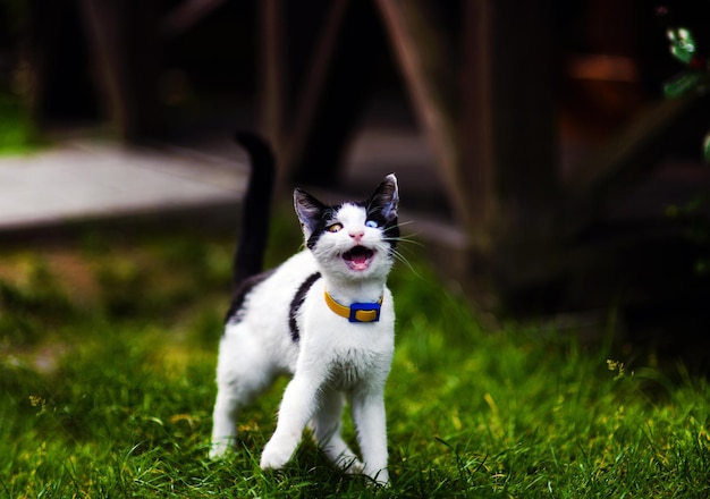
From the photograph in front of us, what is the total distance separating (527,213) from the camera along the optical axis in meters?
3.70

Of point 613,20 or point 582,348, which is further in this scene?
point 613,20

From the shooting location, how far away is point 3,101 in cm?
902

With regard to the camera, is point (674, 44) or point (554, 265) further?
point (554, 265)

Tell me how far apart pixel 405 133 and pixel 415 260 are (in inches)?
137

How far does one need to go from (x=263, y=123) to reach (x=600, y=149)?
2.11m

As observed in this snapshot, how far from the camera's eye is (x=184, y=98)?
903 centimetres

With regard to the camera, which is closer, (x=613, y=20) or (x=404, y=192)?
(x=404, y=192)

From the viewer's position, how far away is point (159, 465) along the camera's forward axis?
2273 mm

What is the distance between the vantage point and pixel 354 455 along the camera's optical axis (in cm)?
228

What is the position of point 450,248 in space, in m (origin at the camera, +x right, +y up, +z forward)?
(0.40, 0.00, 3.95)

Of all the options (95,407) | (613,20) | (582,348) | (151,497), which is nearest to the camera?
(151,497)

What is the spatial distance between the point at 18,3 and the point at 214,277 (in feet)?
16.9

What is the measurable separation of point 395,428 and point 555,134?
1.55m

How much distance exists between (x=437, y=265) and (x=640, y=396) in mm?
1256

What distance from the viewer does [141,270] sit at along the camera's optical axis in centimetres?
445

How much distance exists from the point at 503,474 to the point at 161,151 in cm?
485

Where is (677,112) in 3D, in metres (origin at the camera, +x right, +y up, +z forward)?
(1.22, 0.52, 3.61)

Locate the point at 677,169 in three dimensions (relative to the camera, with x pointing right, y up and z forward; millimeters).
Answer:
(1878, 465, 5555)

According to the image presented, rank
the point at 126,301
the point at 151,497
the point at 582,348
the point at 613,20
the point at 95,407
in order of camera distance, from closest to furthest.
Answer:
1. the point at 151,497
2. the point at 95,407
3. the point at 582,348
4. the point at 126,301
5. the point at 613,20

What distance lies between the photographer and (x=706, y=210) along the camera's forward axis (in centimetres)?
425

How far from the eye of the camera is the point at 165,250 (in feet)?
15.4

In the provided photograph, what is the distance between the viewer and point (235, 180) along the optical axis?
18.6ft
